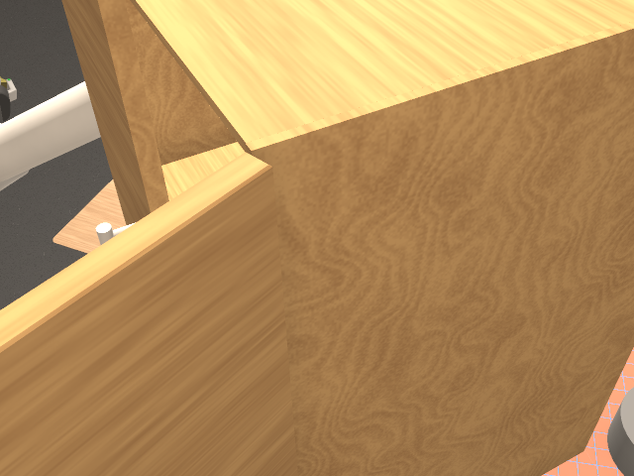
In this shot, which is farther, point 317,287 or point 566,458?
point 566,458

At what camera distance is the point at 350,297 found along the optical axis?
0.340 meters

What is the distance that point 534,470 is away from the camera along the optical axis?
2.137ft

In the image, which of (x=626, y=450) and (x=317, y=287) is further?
(x=626, y=450)

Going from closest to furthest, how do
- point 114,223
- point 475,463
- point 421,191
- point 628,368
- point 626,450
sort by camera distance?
point 421,191, point 475,463, point 626,450, point 628,368, point 114,223

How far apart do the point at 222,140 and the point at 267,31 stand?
1.121ft

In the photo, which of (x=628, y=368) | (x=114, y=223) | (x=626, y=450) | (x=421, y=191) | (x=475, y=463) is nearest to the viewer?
(x=421, y=191)

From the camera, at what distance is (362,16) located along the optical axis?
0.331m

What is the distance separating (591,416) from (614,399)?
117 mm

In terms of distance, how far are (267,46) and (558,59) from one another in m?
0.129

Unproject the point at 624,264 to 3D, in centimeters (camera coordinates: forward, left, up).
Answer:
(46.6, -20.8, -1.8)

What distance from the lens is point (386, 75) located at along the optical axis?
0.291 metres

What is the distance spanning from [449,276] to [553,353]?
0.580 ft

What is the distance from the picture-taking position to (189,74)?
0.301 metres

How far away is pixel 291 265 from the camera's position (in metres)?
0.304

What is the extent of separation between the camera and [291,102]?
0.278m

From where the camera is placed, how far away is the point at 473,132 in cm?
30.7

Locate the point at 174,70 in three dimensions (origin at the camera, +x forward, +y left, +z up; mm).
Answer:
(589, 121, 142)

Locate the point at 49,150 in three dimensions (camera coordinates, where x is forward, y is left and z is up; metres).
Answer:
(0.825, 0.320, 0.105)

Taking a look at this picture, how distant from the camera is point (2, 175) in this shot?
86.9 cm

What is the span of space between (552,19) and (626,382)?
1.783ft

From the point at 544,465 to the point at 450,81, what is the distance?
492 mm
